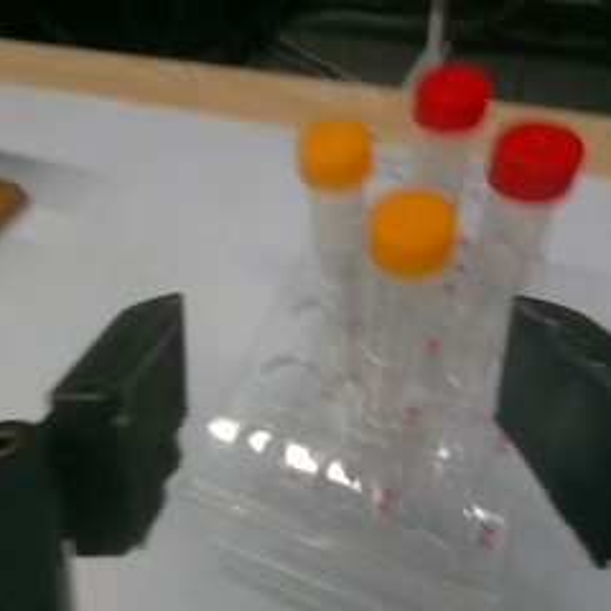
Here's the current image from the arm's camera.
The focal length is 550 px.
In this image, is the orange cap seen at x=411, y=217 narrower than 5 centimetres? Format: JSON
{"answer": true}
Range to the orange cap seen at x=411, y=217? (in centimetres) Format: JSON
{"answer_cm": 12.5}
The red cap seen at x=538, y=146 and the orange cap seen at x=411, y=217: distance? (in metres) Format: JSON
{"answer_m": 0.035}
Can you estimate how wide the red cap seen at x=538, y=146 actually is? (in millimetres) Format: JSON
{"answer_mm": 18}
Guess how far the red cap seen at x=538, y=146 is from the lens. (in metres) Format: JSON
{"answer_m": 0.128}
